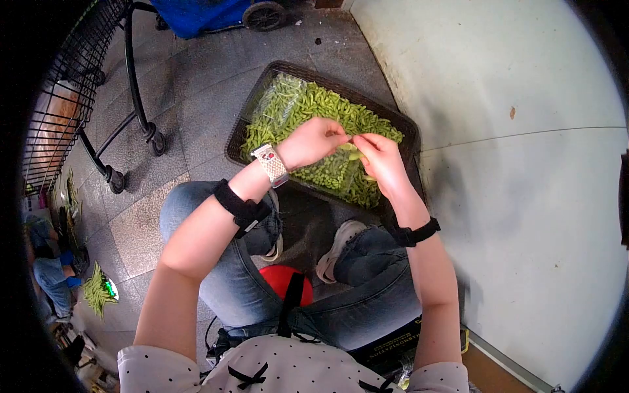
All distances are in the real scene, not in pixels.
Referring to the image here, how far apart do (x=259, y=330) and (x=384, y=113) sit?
811 millimetres

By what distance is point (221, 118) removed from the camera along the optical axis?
0.645 m

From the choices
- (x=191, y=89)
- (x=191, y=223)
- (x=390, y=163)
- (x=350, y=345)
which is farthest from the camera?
(x=191, y=89)

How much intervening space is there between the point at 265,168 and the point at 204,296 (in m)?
0.288

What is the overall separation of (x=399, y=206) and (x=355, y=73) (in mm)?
719

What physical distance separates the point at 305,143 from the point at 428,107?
0.617m

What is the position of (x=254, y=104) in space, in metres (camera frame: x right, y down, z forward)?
(-0.256, -0.330, 0.594)

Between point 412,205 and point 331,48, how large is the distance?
0.822m

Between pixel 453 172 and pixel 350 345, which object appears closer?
pixel 350 345

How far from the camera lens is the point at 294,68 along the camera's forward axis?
59.7cm

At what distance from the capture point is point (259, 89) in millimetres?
577

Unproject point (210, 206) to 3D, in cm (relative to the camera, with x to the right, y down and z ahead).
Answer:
(-14.0, 0.6, 20.8)

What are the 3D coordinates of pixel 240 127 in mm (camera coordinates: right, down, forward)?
(-290, -239, 582)

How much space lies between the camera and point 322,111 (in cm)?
66.3

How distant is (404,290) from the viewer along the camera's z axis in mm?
347

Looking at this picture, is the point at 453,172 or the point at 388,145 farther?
the point at 453,172

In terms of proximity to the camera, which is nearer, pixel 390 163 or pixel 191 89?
pixel 390 163

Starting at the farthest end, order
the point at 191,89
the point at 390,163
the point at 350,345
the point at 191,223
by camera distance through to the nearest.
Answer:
the point at 191,89 > the point at 350,345 > the point at 390,163 > the point at 191,223

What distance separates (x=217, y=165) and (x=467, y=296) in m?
1.174

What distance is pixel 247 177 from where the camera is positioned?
0.709ft

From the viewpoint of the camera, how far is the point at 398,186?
11.05 inches

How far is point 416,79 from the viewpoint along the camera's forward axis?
2.015 feet

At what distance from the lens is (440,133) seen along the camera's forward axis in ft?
2.060
